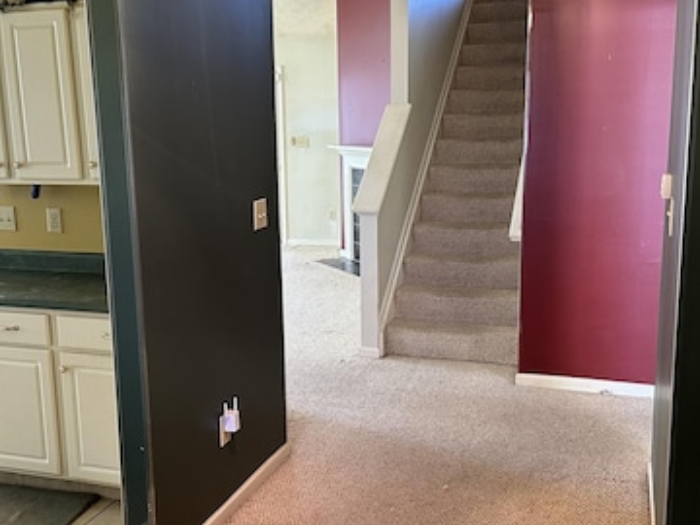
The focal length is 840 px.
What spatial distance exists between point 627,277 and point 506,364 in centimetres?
94

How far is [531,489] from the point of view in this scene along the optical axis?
131 inches

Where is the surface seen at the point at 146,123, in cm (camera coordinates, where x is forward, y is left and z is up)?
(244, 59, 40)

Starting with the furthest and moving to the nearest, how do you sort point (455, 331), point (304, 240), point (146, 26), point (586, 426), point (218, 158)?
1. point (304, 240)
2. point (455, 331)
3. point (586, 426)
4. point (218, 158)
5. point (146, 26)

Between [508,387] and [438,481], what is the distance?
1212 millimetres

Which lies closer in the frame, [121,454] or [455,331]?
[121,454]

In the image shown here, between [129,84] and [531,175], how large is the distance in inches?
96.0

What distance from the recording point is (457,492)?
10.8 feet

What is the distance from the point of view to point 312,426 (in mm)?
3942

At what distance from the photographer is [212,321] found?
9.49 ft

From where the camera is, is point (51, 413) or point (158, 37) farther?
point (51, 413)

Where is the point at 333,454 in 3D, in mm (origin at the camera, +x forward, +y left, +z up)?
(3633, 73, -829)

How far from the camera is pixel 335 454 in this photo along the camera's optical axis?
11.9ft

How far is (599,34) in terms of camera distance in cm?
403

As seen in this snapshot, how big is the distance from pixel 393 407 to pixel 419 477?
0.80 m

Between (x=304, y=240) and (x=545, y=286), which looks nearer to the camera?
(x=545, y=286)

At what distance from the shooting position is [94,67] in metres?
2.34

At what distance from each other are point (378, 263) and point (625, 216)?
142 centimetres

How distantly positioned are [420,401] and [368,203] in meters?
1.22

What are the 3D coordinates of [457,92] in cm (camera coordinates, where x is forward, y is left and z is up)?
(605, -76, 120)

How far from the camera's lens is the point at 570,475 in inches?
136

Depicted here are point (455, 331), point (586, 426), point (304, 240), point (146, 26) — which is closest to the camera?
point (146, 26)

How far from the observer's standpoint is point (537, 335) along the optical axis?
4.45 m
